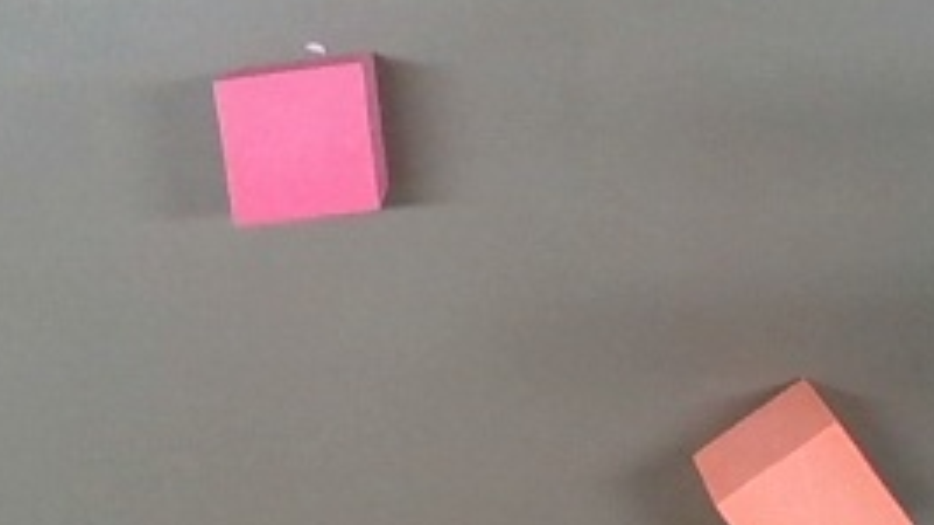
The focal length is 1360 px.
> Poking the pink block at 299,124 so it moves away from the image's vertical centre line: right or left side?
Right
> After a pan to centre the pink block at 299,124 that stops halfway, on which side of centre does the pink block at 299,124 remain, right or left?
Left
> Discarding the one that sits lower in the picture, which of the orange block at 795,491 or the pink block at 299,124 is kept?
The pink block
